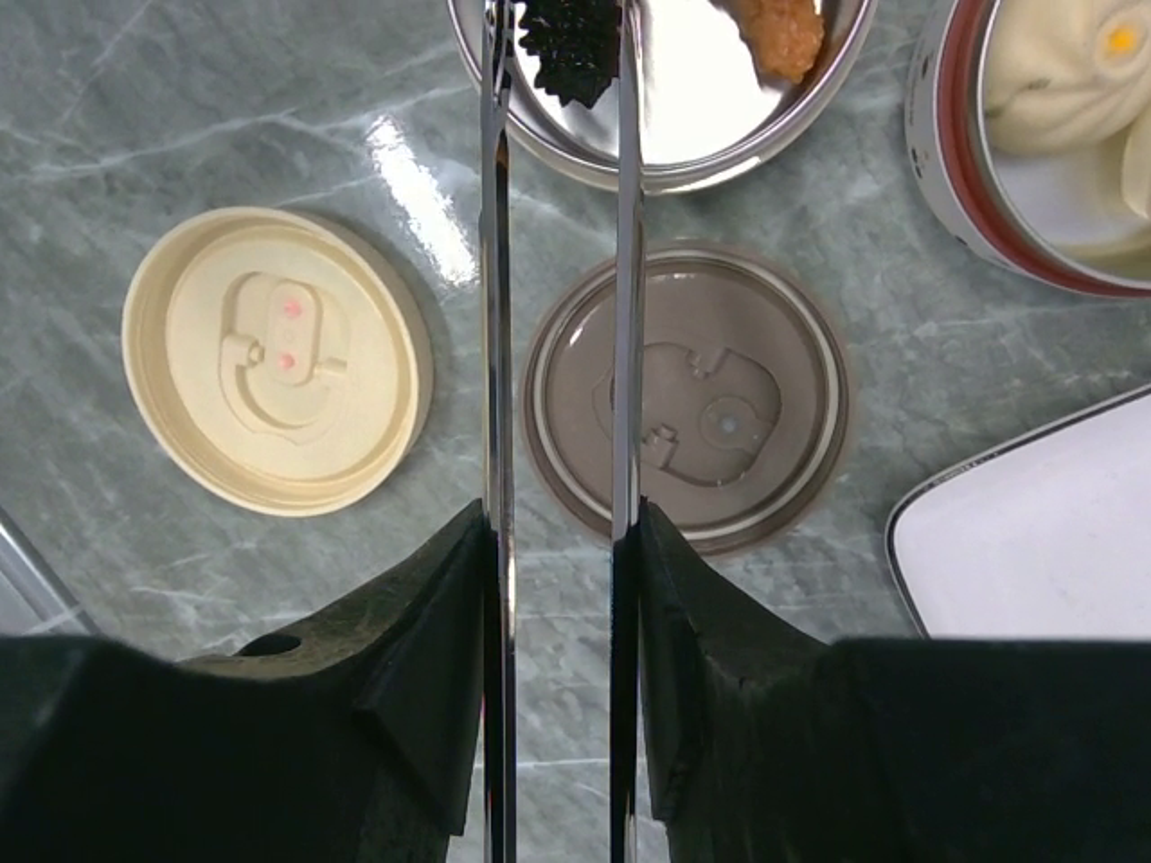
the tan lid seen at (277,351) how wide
11.6 cm.

